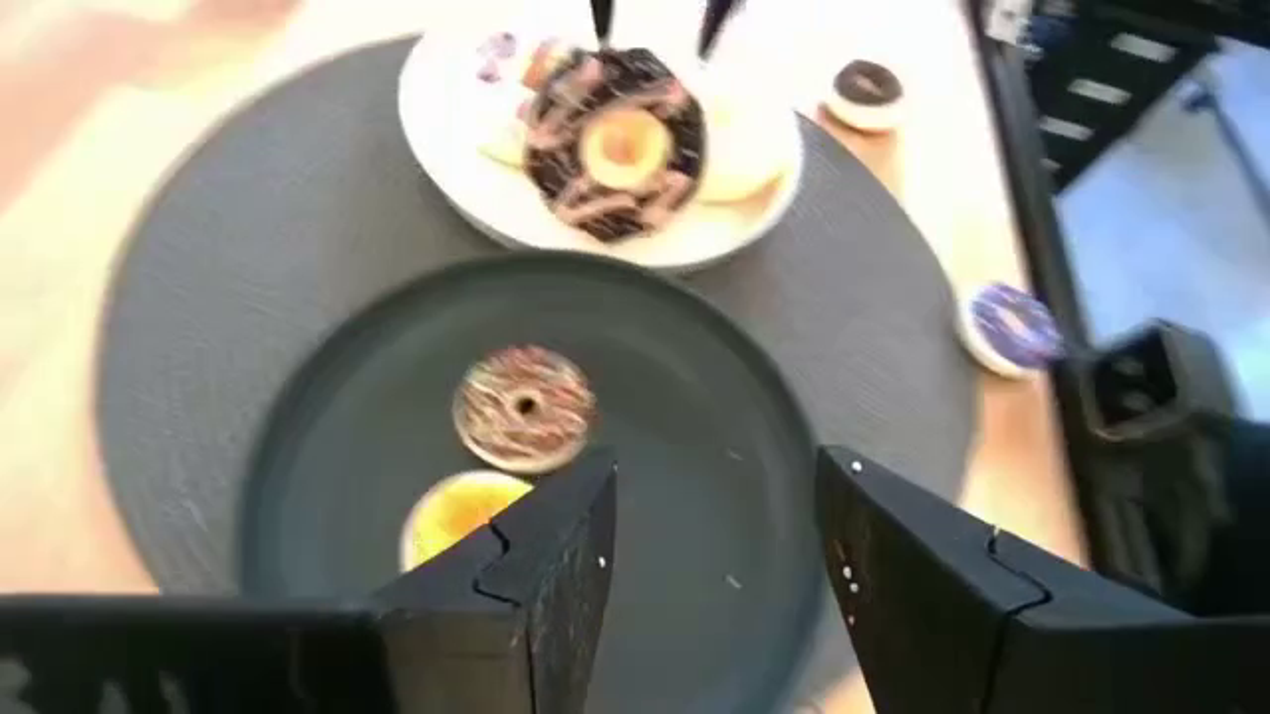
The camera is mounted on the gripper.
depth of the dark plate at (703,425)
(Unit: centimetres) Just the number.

25.8

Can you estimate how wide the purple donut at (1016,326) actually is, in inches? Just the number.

1.8

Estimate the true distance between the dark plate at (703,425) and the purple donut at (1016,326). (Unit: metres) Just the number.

0.168

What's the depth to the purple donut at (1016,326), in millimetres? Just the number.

306

